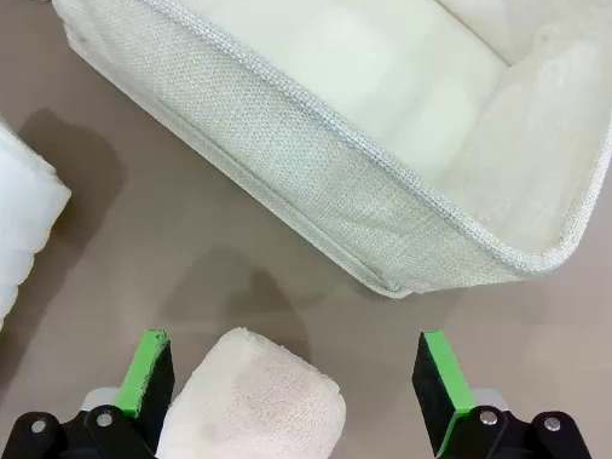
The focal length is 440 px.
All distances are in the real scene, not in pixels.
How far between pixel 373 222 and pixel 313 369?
2.85 inches

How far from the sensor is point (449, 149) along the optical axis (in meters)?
0.275

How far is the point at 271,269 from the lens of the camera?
247mm

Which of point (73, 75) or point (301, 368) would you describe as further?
point (73, 75)

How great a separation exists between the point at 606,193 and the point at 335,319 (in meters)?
0.250

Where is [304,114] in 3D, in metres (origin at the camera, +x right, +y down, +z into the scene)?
(-0.001, -0.036, 0.136)

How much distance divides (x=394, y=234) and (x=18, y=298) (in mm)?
211

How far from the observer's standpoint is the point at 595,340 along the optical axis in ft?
0.949

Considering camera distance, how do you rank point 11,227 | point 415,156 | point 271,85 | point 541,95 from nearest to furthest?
point 271,85 < point 11,227 < point 541,95 < point 415,156

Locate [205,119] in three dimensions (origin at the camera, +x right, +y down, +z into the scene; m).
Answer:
(-0.046, -0.050, 0.193)

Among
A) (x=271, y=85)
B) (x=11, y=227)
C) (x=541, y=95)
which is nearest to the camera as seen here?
(x=271, y=85)

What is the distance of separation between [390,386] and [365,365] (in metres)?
0.022

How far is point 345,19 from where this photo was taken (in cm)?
27.0

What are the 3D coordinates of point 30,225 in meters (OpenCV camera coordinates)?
(-0.129, -0.001, 0.179)

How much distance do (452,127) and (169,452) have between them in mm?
252

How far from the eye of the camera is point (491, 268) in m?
0.147

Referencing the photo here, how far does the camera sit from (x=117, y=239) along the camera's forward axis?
233 mm

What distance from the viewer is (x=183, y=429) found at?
0.174 meters

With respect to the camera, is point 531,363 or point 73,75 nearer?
point 73,75

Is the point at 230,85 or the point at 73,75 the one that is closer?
the point at 230,85

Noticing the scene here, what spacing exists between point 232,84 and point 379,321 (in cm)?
16.8

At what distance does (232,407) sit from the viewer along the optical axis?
17.4 centimetres

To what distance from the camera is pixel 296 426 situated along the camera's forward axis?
179 millimetres
